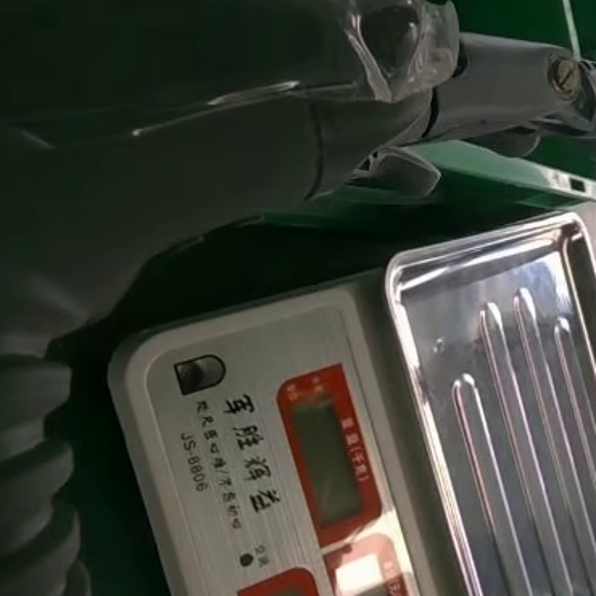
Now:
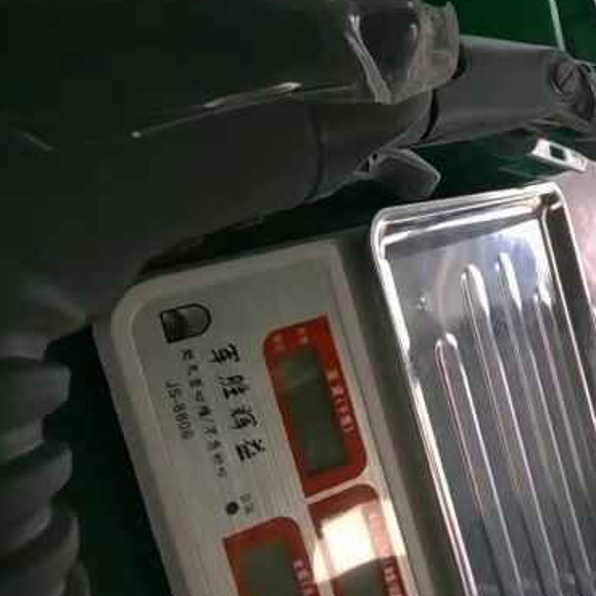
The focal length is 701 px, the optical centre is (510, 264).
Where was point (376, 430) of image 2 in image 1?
[391, 477]
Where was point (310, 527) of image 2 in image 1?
[324, 576]
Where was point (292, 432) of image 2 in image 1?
[306, 481]
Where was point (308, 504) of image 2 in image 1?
[322, 554]
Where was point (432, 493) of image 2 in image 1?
[446, 532]
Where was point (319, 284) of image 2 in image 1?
[334, 332]
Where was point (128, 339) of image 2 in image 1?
[142, 390]
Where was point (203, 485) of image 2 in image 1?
[218, 537]
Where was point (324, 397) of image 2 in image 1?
[339, 445]
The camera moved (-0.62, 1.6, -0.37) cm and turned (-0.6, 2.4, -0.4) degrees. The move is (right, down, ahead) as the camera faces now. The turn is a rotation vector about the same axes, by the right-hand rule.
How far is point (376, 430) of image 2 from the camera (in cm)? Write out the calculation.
In image 1: (391, 477)
Lens distortion: small
Without the rotation = (391, 477) rotated by (0.6, -2.4, 0.4) degrees = (360, 470)
Parallax in y = 470 − 430 = 40 px
Pixels from centre = 470 − 264 = 206 px
Depth = (focal length × move down − pixels from centre × move ahead) ÷ parallax = (701 × 1.6 − 206 × (-0.37)) ÷ 40 = (1121.6 − (-76.22)) ÷ 40 = 1197.82 ÷ 40 = 29.9 cm
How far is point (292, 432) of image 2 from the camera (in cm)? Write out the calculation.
In image 1: (306, 481)
Lens distortion: small
Without the rotation = (306, 481) rotated by (0.6, -2.4, 0.4) degrees = (273, 474)
Parallax in y = 474 − 432 = 42 px
Pixels from centre = 474 − 264 = 210 px
Depth = (focal length × move down − pixels from centre × move ahead) ÷ parallax = (701 × 1.6 − 210 × (-0.37)) ÷ 42 = (1121.6 − (-77.7)) ÷ 42 = 1199.3 ÷ 42 = 28.6 cm
